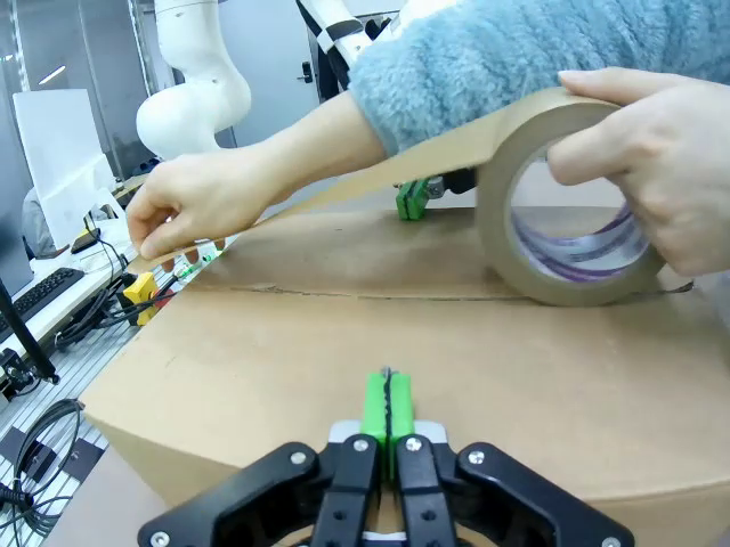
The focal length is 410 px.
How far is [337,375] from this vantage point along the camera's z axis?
0.603 ft

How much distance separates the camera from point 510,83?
8.62 inches

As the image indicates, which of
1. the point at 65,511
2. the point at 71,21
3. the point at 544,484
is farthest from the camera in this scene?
the point at 71,21

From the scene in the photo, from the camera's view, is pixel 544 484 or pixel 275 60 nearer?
pixel 544 484

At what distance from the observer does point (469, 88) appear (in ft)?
0.727

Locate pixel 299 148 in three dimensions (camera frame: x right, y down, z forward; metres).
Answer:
(-0.044, -0.089, 0.256)

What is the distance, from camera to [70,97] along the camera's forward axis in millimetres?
859

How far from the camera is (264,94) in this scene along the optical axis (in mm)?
3679

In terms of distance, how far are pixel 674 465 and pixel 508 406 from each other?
0.075 m

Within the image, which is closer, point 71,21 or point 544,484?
point 544,484

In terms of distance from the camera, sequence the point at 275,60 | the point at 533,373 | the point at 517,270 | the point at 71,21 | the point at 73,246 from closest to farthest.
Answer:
the point at 533,373, the point at 517,270, the point at 73,246, the point at 71,21, the point at 275,60

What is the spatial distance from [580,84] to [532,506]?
7.23 inches

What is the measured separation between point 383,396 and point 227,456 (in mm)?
73

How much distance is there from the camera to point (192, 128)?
567 millimetres

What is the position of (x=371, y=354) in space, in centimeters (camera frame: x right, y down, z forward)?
(0.2, 3.4, 19.3)

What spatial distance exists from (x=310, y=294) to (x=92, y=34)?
11.153ft

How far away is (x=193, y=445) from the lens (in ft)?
0.515

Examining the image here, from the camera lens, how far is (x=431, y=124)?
235 mm

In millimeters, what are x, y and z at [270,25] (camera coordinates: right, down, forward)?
(-909, -2463, 3272)

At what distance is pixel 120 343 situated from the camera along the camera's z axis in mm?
673

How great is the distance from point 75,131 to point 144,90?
253.7 centimetres

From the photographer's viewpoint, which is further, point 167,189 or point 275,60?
point 275,60

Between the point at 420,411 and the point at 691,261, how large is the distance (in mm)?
136
